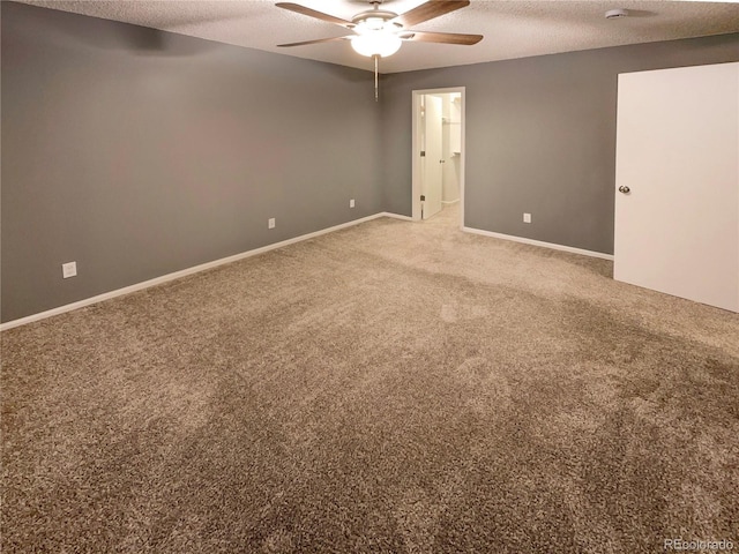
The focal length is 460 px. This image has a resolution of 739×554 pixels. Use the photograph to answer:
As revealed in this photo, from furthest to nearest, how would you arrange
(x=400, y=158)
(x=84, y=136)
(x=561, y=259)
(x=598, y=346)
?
(x=400, y=158), (x=561, y=259), (x=84, y=136), (x=598, y=346)

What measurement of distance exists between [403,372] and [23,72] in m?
3.50

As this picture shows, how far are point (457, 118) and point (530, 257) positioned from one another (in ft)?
14.2

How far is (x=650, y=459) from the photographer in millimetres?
2012

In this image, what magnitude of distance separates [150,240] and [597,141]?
4.74m

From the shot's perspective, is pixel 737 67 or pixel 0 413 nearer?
pixel 0 413

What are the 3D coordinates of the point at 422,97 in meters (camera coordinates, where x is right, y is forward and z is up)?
(0.77, 6.68, 2.63)

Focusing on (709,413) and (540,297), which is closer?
(709,413)

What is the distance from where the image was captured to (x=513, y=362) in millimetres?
2865

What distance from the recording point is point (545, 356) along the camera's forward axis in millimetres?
2953

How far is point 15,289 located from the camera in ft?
11.6

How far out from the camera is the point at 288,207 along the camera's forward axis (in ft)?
18.9

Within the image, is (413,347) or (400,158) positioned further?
(400,158)

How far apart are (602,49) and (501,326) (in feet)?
11.0

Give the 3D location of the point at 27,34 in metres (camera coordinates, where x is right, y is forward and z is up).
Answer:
(-2.50, 3.34, 1.78)

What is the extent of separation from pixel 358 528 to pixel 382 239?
4.55 metres

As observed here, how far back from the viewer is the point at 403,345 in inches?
123

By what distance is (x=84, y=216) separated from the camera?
12.7 ft

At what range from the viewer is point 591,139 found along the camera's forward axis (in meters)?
5.00

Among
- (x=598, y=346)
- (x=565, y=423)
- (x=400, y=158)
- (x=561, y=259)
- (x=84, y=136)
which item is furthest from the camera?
(x=400, y=158)

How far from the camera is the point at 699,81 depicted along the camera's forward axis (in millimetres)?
3562

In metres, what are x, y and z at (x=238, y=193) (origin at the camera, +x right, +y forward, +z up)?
(-1.47, 5.13, 0.94)

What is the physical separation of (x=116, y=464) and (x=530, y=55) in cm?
554
